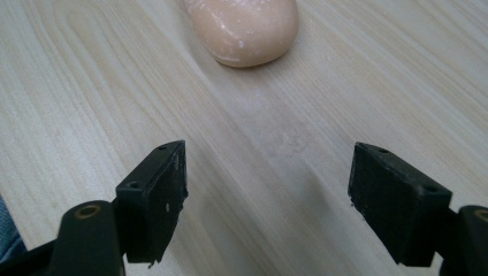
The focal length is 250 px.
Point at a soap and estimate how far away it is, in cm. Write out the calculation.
Position in the image: (245, 28)
Edge pixels: (198, 33), (296, 33)
Span in the image = 296 - 198 = 98 px
Physical span ~ 5.1 cm
Distance from the camera = focal length * physical span / span in the image = 250 * 5.1 / 98 = 13.0 cm
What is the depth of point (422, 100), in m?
0.142
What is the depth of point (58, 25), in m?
0.143
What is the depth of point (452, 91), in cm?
14.4
